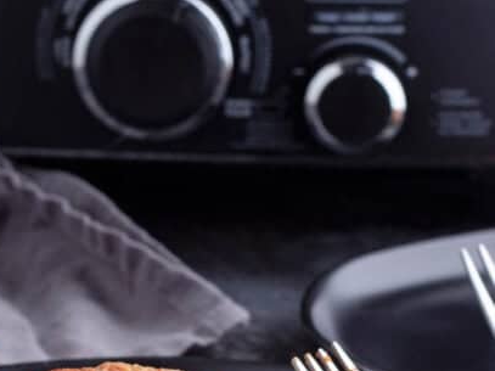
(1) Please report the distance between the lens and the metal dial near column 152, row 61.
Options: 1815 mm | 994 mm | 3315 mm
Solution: 994 mm
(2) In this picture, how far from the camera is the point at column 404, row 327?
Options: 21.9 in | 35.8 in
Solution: 35.8 in
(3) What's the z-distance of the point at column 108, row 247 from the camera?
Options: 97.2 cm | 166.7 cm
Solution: 97.2 cm
